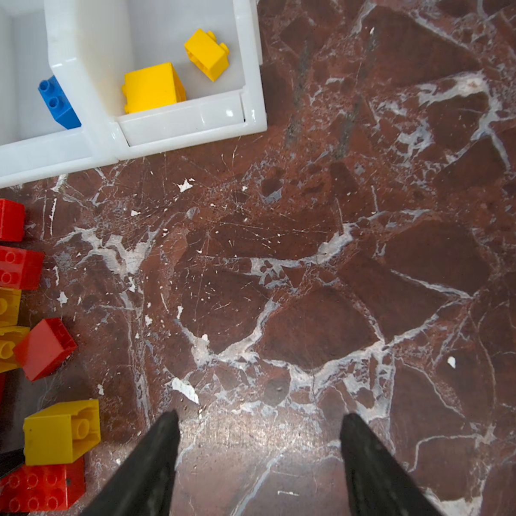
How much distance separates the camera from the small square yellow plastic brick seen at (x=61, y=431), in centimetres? 21.8 cm.
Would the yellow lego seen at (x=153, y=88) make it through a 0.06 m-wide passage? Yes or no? Yes.
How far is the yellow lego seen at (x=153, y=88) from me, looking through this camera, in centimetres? 22.0 cm.
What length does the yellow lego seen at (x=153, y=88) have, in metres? 0.044 m.
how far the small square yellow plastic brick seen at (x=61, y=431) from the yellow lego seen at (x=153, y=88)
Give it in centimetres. 25.1 cm.
